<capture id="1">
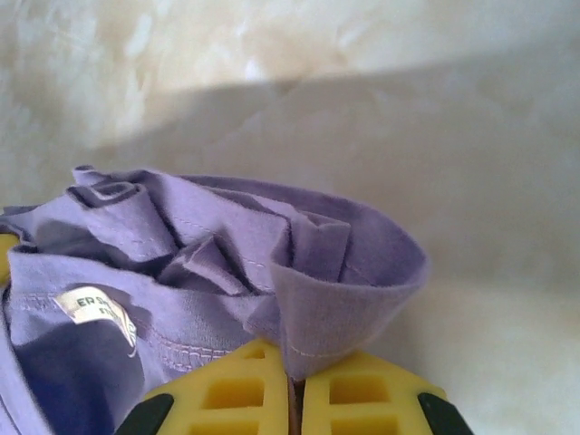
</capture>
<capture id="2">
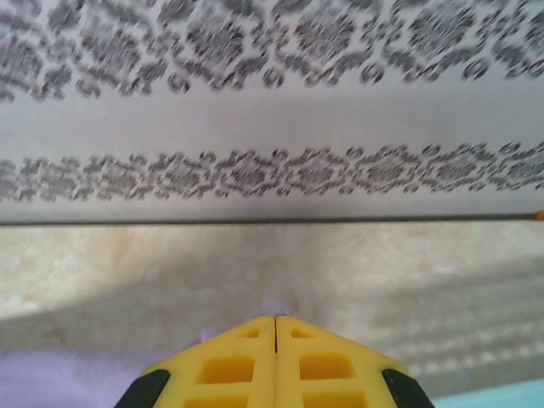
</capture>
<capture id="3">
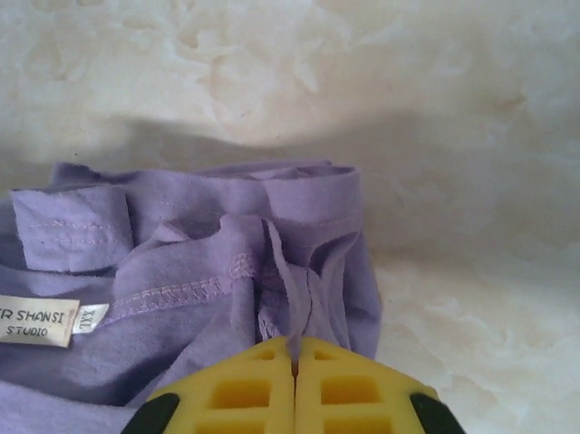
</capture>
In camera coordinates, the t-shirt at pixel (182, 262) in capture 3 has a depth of 12.7 cm.
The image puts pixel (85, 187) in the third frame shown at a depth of 13.9 cm.
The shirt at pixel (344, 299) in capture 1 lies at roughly 6.6 cm from the camera.
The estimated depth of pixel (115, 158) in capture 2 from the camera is 27.5 cm.
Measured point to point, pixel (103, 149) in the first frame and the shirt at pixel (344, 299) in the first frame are 20.5 cm apart.
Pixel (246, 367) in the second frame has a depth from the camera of 7.1 cm.
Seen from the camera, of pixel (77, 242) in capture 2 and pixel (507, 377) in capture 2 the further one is pixel (77, 242) in capture 2.
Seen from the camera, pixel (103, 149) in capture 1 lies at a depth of 21.8 cm.
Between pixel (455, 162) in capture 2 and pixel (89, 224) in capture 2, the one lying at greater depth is pixel (89, 224) in capture 2.
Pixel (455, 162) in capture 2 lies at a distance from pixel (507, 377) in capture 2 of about 18.1 cm.
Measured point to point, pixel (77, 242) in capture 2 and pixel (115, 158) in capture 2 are 13.7 cm apart.
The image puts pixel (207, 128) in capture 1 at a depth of 17.7 cm.
